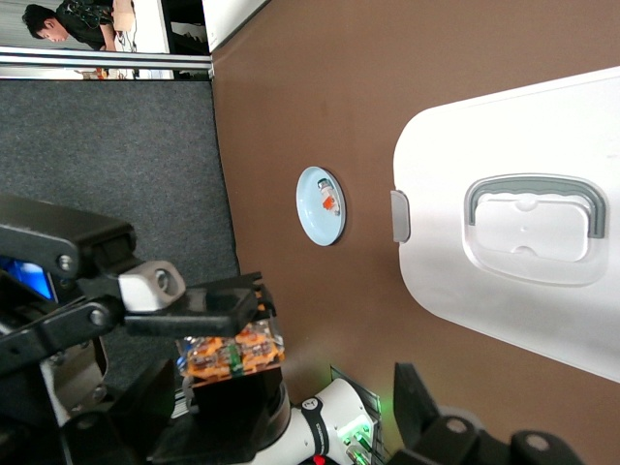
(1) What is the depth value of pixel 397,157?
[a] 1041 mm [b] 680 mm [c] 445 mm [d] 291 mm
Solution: c
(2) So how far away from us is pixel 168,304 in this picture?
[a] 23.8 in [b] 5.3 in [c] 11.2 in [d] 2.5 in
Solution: b
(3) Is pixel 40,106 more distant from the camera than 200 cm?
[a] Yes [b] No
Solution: b
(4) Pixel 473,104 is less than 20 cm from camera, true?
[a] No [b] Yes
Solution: a
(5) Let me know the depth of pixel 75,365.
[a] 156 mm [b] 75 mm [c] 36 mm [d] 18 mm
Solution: a
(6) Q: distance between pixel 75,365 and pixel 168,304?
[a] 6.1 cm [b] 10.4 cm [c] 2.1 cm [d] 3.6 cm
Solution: a
